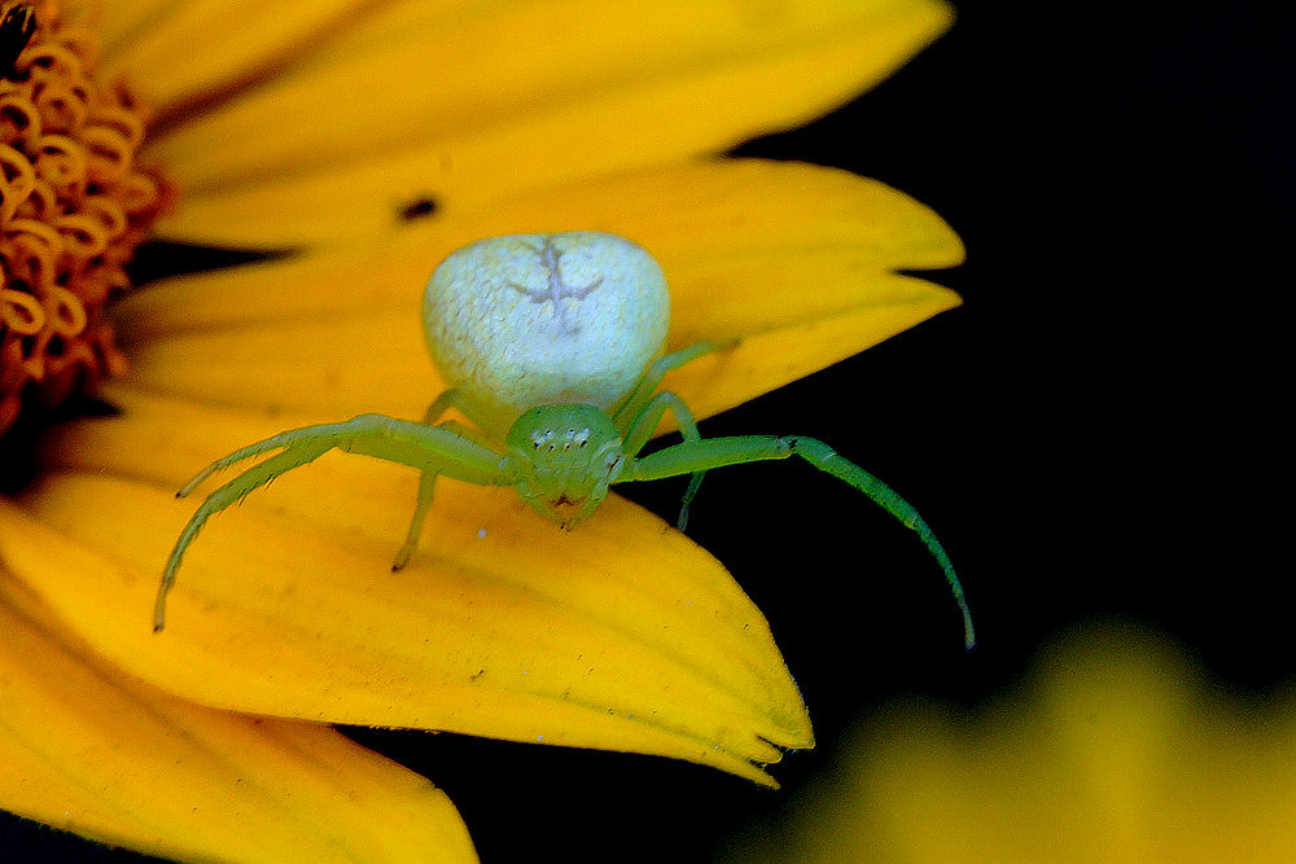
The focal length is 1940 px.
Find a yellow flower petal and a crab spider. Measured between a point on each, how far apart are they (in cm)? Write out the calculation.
Yellow flower petal: at (697, 232), depth ≈ 4.8 cm
Crab spider: at (542, 394), depth ≈ 4.5 cm
Offset in the image plane ≈ 0.6 cm
Depth offset = 4.8 − 4.5 = 0.3 cm
Total distance = √(offset in the image plane² + depth offset²) = √(0.6² + 0.3²) = 0.7 cm
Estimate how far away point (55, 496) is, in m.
0.05
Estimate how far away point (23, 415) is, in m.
0.05
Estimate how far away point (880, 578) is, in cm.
4.6
